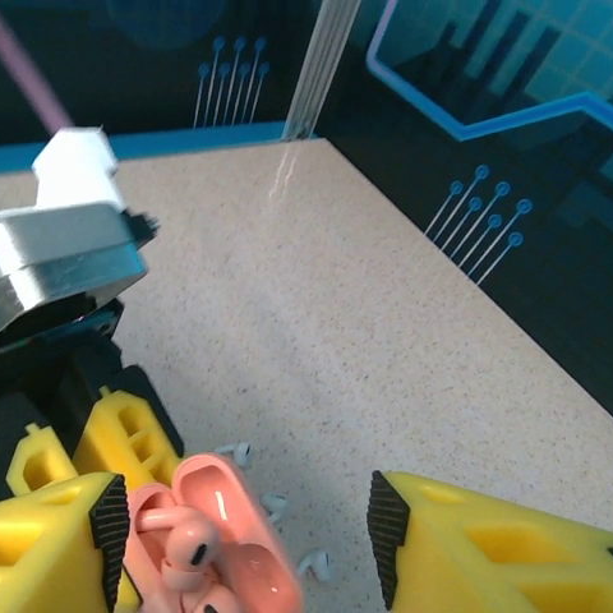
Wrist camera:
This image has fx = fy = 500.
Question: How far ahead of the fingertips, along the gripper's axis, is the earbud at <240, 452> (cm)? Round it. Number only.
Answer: 27

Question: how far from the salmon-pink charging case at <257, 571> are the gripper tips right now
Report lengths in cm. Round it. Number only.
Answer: 8

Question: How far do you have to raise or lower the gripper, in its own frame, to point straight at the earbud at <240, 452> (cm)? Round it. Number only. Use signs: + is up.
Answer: -24

